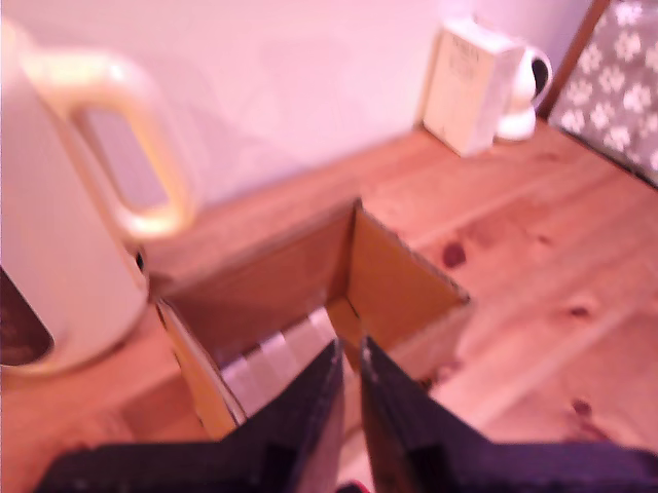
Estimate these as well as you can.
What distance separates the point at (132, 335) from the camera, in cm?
The depth is 44.1 centimeters.

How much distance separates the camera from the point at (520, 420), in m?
Approximately 0.401 meters.

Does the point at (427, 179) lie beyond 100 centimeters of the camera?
No.

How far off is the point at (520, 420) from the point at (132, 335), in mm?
360 millimeters or so.

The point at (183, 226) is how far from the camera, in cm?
It's about 35.8 centimeters away.

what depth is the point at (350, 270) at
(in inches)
It's 15.9 inches away.

